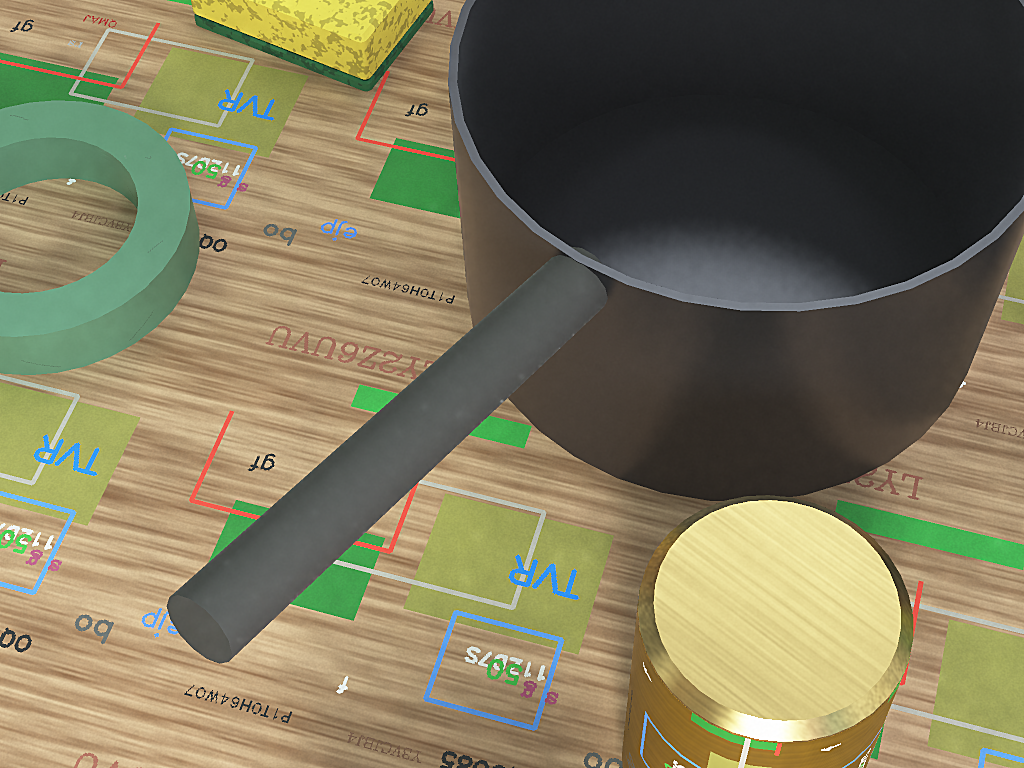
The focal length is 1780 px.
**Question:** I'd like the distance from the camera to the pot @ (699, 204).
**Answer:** 69.3cm.

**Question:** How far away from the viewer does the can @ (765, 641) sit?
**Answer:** 47.0cm.

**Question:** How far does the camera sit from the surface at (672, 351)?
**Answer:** 55.1cm.

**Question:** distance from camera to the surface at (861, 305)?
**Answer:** 52.8cm.

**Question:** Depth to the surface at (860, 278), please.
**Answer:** 67.2cm.

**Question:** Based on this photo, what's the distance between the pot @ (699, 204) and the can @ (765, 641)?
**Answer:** 26.3cm.

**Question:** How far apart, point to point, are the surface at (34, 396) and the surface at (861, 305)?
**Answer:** 30.5cm.

